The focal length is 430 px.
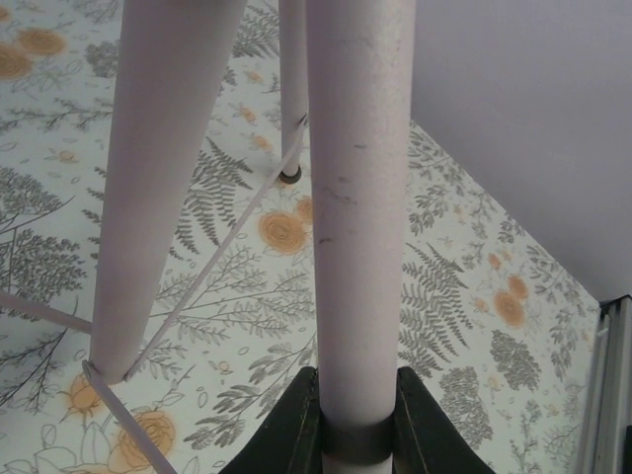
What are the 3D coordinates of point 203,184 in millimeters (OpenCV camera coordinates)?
(-87, -42, 344)

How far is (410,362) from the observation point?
33.7 cm

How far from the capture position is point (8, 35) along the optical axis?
33.9 cm

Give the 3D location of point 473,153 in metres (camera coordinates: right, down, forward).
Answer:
(0.217, -0.115, 0.571)

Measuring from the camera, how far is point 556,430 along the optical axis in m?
0.365

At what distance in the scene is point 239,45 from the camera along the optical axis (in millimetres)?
469

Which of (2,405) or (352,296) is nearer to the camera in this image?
(352,296)

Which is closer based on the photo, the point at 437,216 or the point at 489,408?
the point at 489,408

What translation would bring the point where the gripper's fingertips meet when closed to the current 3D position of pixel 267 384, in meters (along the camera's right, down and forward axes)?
(-0.040, 0.060, 0.183)

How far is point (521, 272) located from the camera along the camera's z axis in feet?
1.558

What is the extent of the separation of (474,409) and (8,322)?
32.2cm

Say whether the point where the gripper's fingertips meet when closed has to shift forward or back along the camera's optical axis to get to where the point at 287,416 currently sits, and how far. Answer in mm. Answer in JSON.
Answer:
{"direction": "back", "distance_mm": 26}

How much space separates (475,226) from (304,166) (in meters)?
0.218

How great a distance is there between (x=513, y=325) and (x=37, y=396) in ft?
1.286

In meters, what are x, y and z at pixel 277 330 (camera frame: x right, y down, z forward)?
(-0.026, 0.065, 0.302)

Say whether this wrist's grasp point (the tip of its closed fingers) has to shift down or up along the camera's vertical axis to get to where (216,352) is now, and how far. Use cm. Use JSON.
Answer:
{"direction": "down", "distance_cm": 3.8}

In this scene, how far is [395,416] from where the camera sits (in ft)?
0.232

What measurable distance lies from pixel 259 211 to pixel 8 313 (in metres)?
0.175

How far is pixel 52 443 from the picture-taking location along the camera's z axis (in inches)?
8.50

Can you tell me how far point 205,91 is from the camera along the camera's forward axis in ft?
0.265

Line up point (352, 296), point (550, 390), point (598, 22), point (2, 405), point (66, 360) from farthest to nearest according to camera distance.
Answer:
point (598, 22)
point (550, 390)
point (66, 360)
point (2, 405)
point (352, 296)

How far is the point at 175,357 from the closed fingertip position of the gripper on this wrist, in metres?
0.195

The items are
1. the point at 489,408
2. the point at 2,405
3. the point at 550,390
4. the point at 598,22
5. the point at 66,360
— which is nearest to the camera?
the point at 2,405

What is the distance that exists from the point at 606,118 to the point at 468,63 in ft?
0.572

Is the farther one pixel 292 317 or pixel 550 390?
pixel 550 390

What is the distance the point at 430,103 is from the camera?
574 millimetres

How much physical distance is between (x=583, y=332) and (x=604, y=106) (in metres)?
0.260
